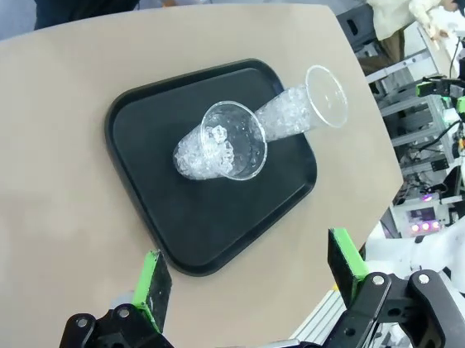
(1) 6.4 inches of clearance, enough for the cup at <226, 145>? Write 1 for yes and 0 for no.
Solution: 1
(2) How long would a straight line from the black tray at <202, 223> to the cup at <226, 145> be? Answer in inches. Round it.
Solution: 5 inches or so.
